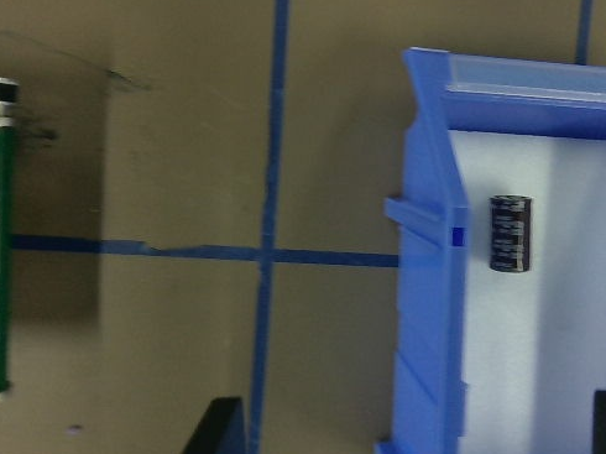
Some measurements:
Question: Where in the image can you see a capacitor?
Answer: column 510, row 234

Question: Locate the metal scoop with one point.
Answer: There isn't a metal scoop in this view.

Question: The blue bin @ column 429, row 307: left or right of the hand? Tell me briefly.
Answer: right

